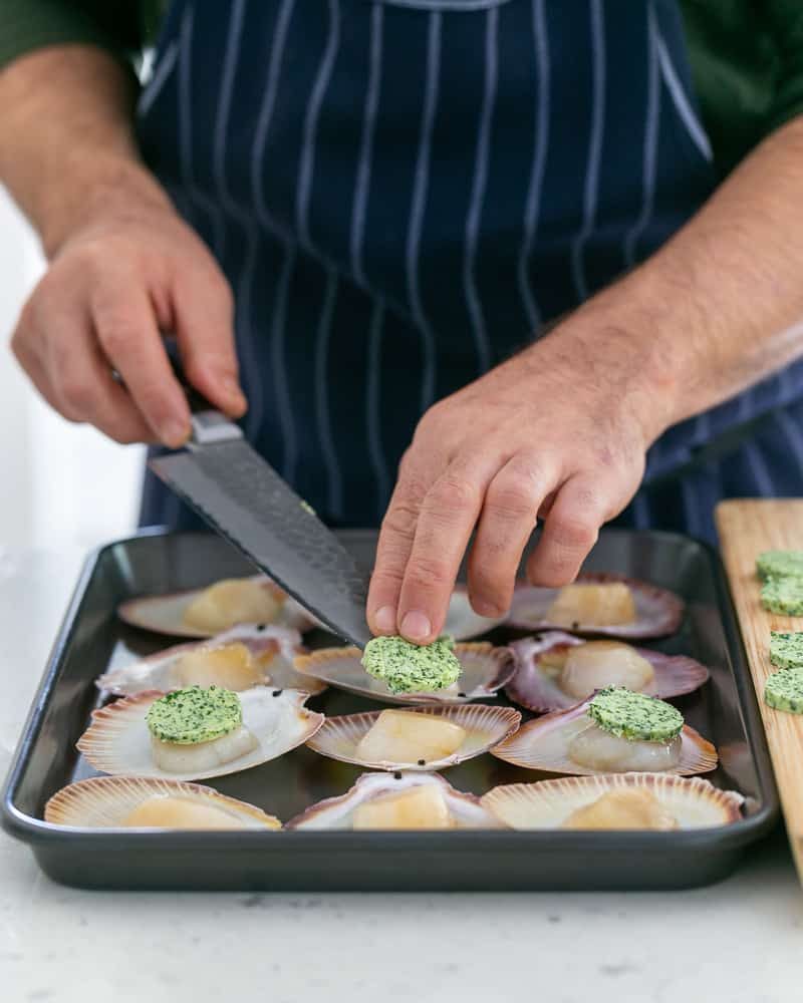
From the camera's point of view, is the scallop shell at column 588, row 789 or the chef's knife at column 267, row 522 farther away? It would be the chef's knife.
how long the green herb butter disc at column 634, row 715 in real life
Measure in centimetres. That's around 3.5 cm.
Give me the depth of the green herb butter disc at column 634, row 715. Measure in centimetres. The camera is 79.0 cm from the green herb butter disc at column 634, row 715.
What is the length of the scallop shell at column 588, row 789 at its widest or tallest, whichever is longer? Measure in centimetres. Roughly 9.1 cm at its longest.
